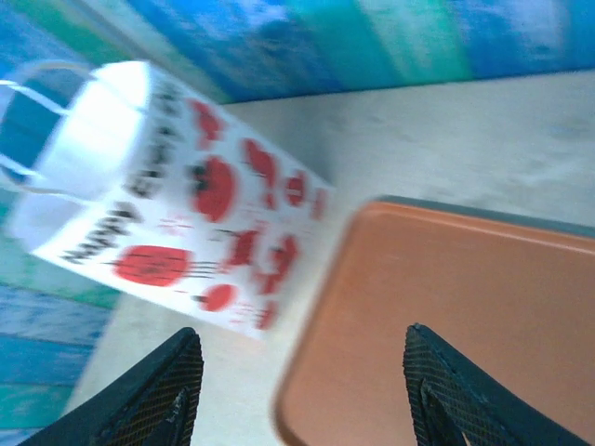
relative depth the surface at 494,199 wrt the paper bag located at 177,214 (millimetres) = 62
the surface at 314,97 farther than the surface at 479,285 by (millimetres) = 257
camera depth of the surface at 372,313 (millimetres) = 367
nearest to cam (the surface at 244,85|the surface at 551,258) = surface at 551,258
viewer distance to the surface at 272,274 (millimetres) = 401
Euclidean the paper bag located at 177,214–the surface at 244,85 (millimetres) = 464
